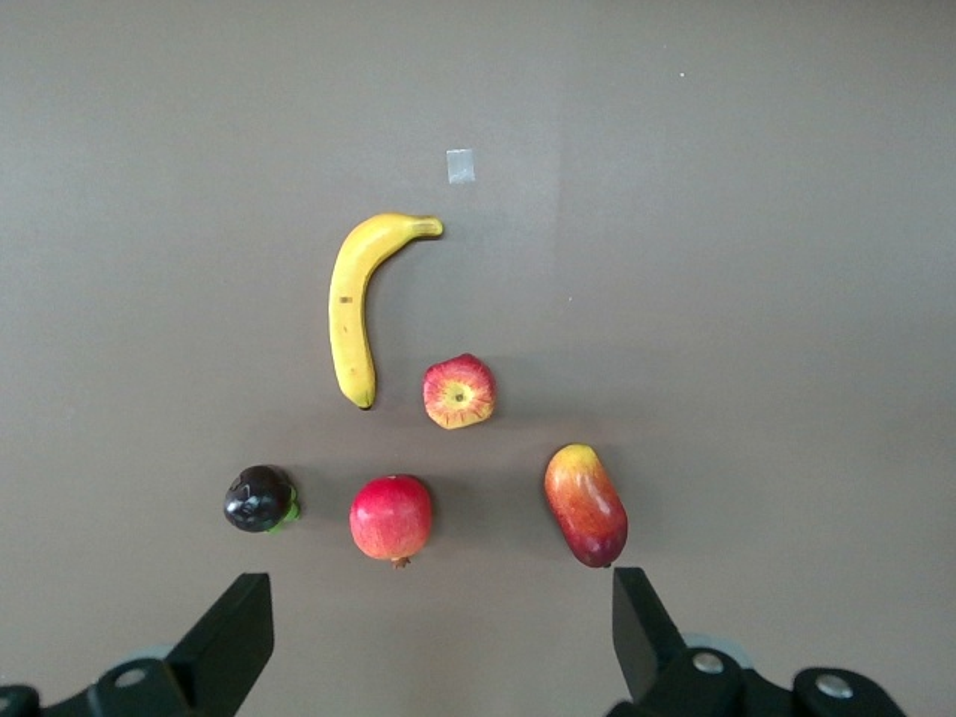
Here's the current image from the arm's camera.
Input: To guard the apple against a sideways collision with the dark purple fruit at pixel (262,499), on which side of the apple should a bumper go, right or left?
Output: Left
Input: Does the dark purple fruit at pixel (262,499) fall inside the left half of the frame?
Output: Yes
